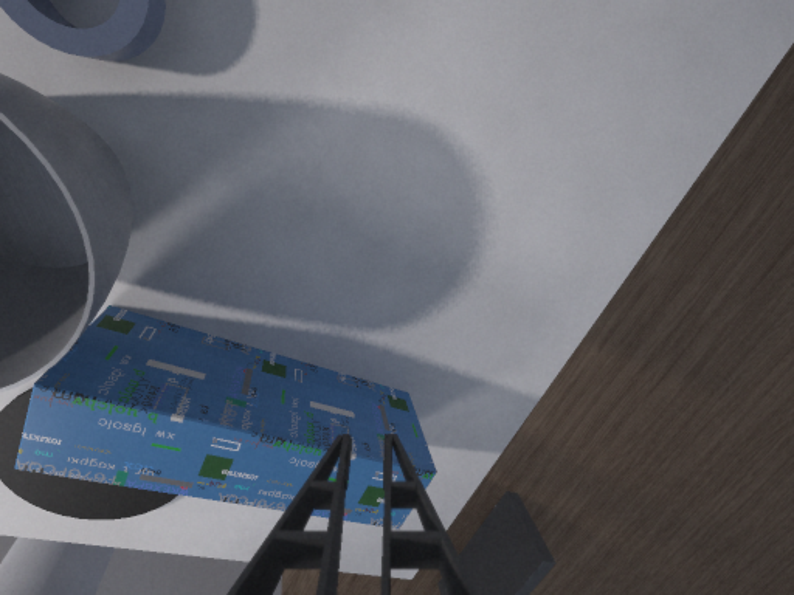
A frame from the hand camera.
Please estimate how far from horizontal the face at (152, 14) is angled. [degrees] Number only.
89

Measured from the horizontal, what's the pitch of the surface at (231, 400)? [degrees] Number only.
90

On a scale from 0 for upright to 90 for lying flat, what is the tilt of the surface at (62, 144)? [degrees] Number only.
5

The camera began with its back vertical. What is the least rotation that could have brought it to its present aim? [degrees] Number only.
62

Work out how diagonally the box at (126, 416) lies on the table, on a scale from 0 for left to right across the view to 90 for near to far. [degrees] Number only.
27

